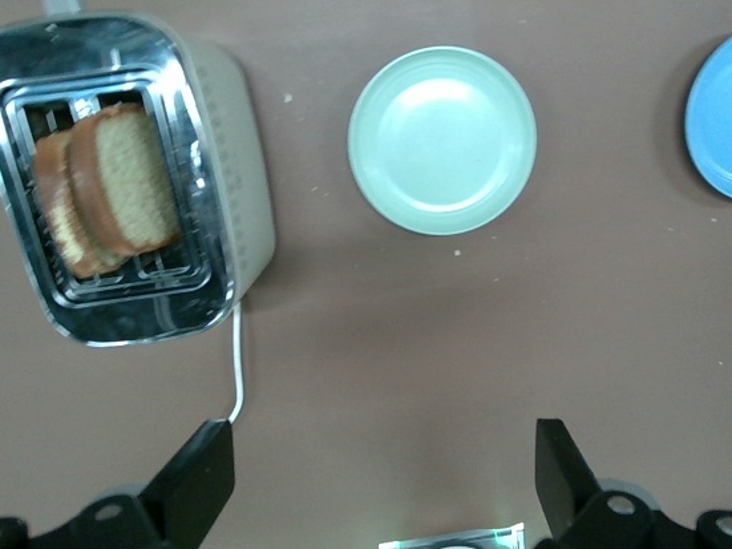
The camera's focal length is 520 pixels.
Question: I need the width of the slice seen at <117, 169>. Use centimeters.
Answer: Around 7.0 cm, I'd say.

